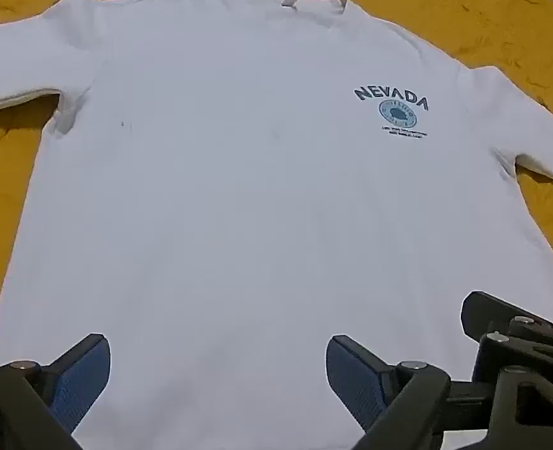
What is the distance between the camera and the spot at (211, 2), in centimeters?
55 centimeters.
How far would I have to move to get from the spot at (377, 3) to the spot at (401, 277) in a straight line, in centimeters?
51 centimeters.
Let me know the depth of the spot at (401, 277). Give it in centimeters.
37 centimeters.
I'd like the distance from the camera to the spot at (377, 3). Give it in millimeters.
692 millimeters.
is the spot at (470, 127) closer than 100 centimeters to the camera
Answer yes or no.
Yes.
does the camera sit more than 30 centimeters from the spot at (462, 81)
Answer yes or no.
Yes.
